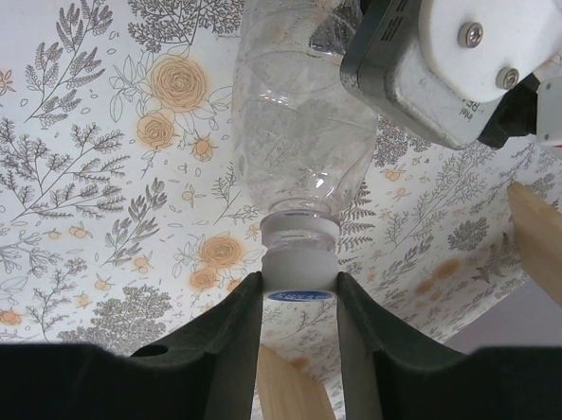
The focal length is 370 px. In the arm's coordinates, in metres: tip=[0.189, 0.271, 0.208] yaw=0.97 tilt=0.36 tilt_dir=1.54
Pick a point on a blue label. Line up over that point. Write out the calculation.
Blue label: at (306, 295)
Spot straight below the gripper: (229, 107)
Offset right in the image ≈ -0.003 m
Offset up in the image ≈ 0.008 m, ignoring height (the point only appears below the landing spot because of the viewpoint)
Image right, in the arm's axes = (cos(yaw), sin(yaw)) = (cos(0.97), sin(0.97)) = (0.565, 0.825)
Image up, in the arm's axes = (-sin(yaw), cos(yaw)) = (-0.825, 0.565)
Move = offset right × image right + offset up × image up = -0.003 × (0.565, 0.825) + 0.008 × (-0.825, 0.565) = (-0.008, 0.002) m
Target = tip + move = (0.189, 0.271) + (-0.008, 0.002) = (0.181, 0.273) m
Length of the move = √((-0.008)² + 0.002²) = 0.008 m
Lined up to begin with (within 0.02 m)? 0.008 < 0.02, so yes
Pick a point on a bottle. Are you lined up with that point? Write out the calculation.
Bottle: at (304, 134)
Spot straight below the gripper: (229, 107)
Offset right in the image ≈ 0.009 m
Offset up in the image ≈ 0.049 m, ignoring height (the point only appears below the landing spot because of the viewpoint)
Image right, in the arm's axes = (cos(yaw), sin(yaw)) = (cos(0.97), sin(0.97)) = (0.565, 0.825)
Image up, in the arm's axes = (-sin(yaw), cos(yaw)) = (-0.825, 0.565)
Move = offset right × image right + offset up × image up = 0.009 × (0.565, 0.825) + 0.049 × (-0.825, 0.565) = (-0.035, 0.035) m
Target = tip + move = (0.189, 0.271) + (-0.035, 0.035) = (0.154, 0.306) m
Length of the move = √((-0.035)² + 0.035²) = 0.049 m
Lined up (within 0.02 m)? 0.049 ≥ 0.02, so no
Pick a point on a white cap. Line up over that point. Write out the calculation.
White cap: at (299, 273)
Spot straight below the gripper: (229, 107)
Offset right in the image ≈ -0.005 m, ignoring height (the point only appears right of the landing spot because of the viewpoint)
Offset up in the image ≈ 0.018 m, ignoring height (the point only appears below the landing spot because of the viewpoint)
Image right, in the arm's axes = (cos(yaw), sin(yaw)) = (cos(0.97), sin(0.97)) = (0.565, 0.825)
Image up, in the arm's axes = (-sin(yaw), cos(yaw)) = (-0.825, 0.565)
Move = offset right × image right + offset up × image up = -0.005 × (0.565, 0.825) + 0.018 × (-0.825, 0.565) = (-0.018, 0.006) m
Target = tip + move = (0.189, 0.271) + (-0.018, 0.006) = (0.171, 0.277) m
Length of the move = √((-0.018)² + 0.006²) = 0.019 m
Lined up to begin with (within 0.02 m)? 0.019 < 0.02, so yes
